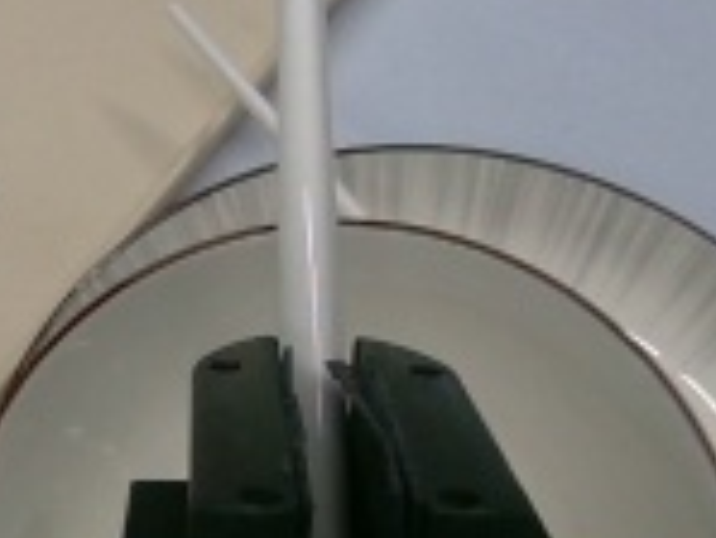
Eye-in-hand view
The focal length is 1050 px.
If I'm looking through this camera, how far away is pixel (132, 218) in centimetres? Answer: About 26 cm.
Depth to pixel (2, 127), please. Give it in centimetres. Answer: Close to 27 cm.
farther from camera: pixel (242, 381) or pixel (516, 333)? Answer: It would be pixel (516, 333).
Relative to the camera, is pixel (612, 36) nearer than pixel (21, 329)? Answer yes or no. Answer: no
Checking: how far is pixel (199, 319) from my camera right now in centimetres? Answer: The camera is 18 cm from pixel (199, 319).
